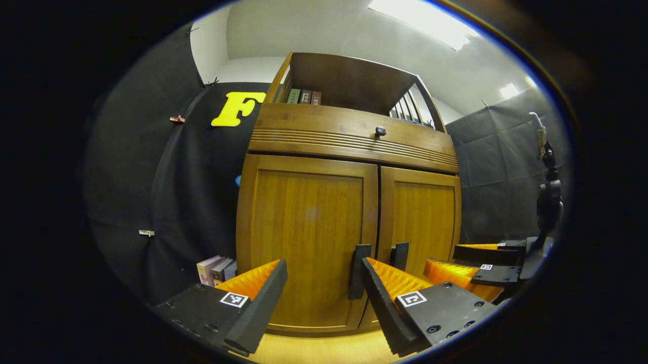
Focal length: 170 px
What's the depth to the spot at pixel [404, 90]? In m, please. Approximately 0.627 meters.
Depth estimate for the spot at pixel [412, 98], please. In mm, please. It's 588 millimeters away.
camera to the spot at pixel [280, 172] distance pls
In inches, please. It's roughly 12.3 inches from the lens.
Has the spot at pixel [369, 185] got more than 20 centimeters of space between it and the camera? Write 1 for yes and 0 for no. 1
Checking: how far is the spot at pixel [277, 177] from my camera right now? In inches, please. The depth is 12.2 inches.
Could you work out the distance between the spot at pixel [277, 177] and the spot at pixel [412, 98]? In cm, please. About 74.0 centimeters, straight-line.
